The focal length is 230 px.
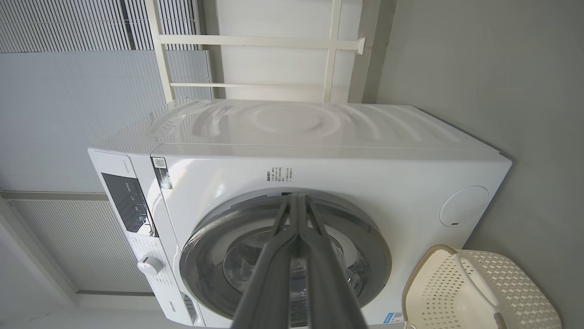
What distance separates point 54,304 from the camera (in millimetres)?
1599

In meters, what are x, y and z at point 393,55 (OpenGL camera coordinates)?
(0.381, 0.398, -0.812)

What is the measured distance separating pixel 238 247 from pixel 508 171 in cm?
54.8

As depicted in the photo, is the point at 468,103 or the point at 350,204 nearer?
the point at 350,204

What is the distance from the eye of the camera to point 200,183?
1.270 feet

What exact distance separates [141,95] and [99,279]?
1570mm

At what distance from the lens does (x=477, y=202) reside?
414 millimetres

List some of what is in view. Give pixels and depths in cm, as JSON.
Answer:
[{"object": "dial", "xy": [150, 264], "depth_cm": 48.2}]

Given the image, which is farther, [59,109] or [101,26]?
[59,109]

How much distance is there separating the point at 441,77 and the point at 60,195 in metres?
1.99

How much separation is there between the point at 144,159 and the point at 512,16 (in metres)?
0.72

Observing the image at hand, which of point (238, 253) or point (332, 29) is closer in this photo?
point (238, 253)

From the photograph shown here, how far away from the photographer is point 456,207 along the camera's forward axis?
420 mm

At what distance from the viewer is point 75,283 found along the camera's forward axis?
1.65 meters

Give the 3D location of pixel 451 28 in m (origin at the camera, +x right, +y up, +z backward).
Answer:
(0.412, 0.346, -0.549)

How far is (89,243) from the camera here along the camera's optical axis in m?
1.45

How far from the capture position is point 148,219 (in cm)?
42.9

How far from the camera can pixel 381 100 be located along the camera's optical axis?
90.4 cm
